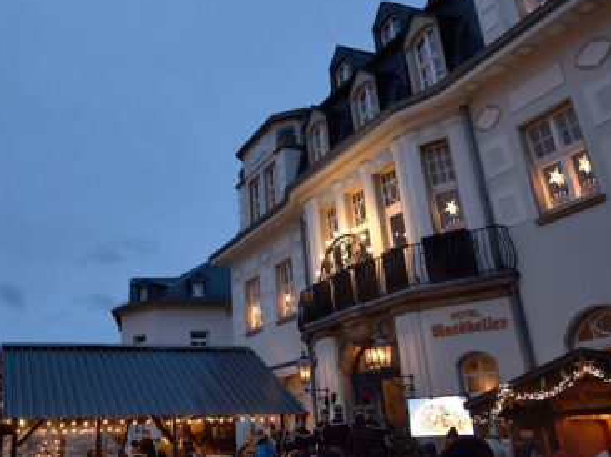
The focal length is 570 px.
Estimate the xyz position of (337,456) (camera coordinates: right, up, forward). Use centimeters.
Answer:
(26, -232, 639)

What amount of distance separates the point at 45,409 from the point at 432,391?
28.4ft

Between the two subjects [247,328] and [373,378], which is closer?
[373,378]

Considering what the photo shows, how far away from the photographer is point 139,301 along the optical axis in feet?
107

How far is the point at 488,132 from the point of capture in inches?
568

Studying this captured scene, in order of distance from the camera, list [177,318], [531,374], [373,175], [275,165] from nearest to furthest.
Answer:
1. [531,374]
2. [373,175]
3. [275,165]
4. [177,318]

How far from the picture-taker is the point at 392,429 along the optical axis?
1552 centimetres

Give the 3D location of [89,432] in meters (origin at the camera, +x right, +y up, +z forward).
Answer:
(-10.27, -9.57, 26.86)

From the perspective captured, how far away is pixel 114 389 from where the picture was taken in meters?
14.5

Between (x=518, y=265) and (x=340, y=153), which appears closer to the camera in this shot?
(x=518, y=265)

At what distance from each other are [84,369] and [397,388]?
8.56 m

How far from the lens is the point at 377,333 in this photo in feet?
51.4

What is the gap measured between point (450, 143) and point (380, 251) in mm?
3438

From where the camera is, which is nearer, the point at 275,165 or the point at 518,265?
the point at 518,265

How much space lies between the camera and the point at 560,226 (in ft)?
42.4

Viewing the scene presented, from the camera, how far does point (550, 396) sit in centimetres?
955

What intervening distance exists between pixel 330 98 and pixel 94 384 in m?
11.5

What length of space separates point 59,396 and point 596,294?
11.6m

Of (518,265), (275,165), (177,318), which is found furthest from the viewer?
(177,318)

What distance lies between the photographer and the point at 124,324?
32.1 m

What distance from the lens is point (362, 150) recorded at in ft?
55.3

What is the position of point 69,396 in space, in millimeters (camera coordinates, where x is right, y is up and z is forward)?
(-5651, -3982, 13401)

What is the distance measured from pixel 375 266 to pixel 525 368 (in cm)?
415
